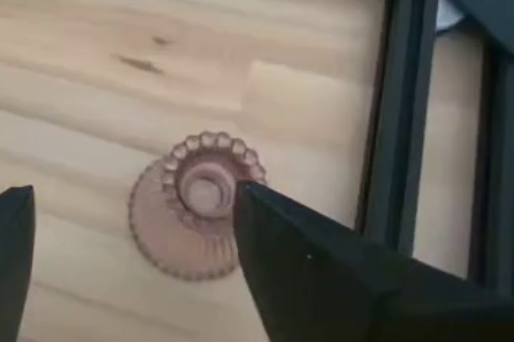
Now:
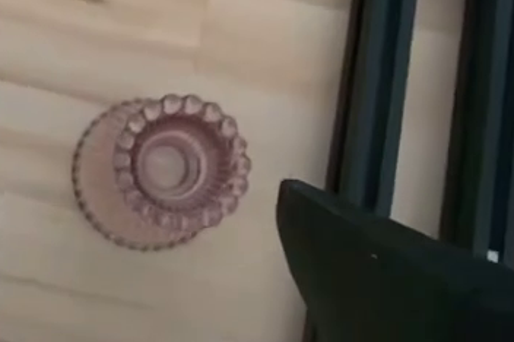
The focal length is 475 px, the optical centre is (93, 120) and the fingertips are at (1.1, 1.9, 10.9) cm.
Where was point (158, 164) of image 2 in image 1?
[199, 195]
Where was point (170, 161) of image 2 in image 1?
[209, 193]
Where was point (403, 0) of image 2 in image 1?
[418, 74]
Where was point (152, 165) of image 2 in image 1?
[194, 195]
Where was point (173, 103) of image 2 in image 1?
[208, 137]
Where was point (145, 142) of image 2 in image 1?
[187, 171]
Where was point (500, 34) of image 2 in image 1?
[510, 108]
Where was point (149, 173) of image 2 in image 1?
[191, 199]
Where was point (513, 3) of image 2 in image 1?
out of view
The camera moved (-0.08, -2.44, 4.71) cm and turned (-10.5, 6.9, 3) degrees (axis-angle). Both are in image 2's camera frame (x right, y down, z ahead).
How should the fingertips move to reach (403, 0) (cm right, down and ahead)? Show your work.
Match in image 1: (418, 74)
Lens distortion: small
Corrected for the turn = (418, 74) rotated by (10.5, -6.9, -3) degrees = (345, -25)
Parallax in x = 345 - 403 = -58 px
Pixels from centre = 345 - 93 = 252 px
Depth = (focal length · move right - pixels from centre · move ahead) / parallax = (475 · (-0.08) - 252 · 4.71) / (-58) = (-38 - 1186.92) / (-58) = -1224.92 / (-58) = 21.1 cm
Right of the camera ≈ 13.9 cm
Down from the camera ≈ -5.4 cm
Offset = (right, down, depth) - fingertips = (13.9, -5.4, 21.1) - (1.1, 1.9, 10.9) = (12.8, -7.3, 10.2) cm
Between the fingers? no
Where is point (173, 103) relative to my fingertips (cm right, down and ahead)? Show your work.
Match in image 1: (208, 137)
Lens distortion: small
Corrected for the turn = (208, 137) rotated by (10.5, -6.9, -3) degrees = (148, 45)
Parallax in y = 45 - 103 = -58 px
Pixels from centre = 45 - 120 = -75 px
Depth = (focal length · move down - pixels from centre · move ahead) / parallax = (475 · (-2.44) - (-75) · 4.71) / (-58) = (-1159 - (-353.25)) / (-58) = -805.75 / (-58) = 13.9 cm
Right of the camera = (x - centre x) · depth / focal length = (173 - 93) · 13.9 / 475 = 2.3 cm
Down from the camera = (y - centre y) · depth / focal length = (103 - 120) · 13.9 / 475 = -0.5 cm
Offset = (right, down, depth) - fingertips = (2.3, -0.5, 13.9) - (1.1, 1.9, 10.9) = (1.2, -2.4, 3.0) cm
Between the fingers? no
